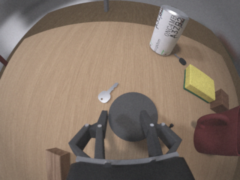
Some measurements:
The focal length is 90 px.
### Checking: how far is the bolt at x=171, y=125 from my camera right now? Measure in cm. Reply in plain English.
Looking through the camera, the bolt at x=171, y=125 is about 14.8 centimeters away.

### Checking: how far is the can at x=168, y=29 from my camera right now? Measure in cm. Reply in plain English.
Looking through the camera, the can at x=168, y=29 is about 14.8 centimeters away.

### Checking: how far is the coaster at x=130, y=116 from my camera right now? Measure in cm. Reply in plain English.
Looking through the camera, the coaster at x=130, y=116 is about 15.7 centimeters away.

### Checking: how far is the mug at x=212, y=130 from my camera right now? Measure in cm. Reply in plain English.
Looking through the camera, the mug at x=212, y=130 is about 9.7 centimeters away.

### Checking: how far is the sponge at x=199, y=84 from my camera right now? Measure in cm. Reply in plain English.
Looking through the camera, the sponge at x=199, y=84 is about 15.8 centimeters away.

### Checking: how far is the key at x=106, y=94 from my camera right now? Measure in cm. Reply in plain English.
Looking through the camera, the key at x=106, y=94 is about 17.3 centimeters away.

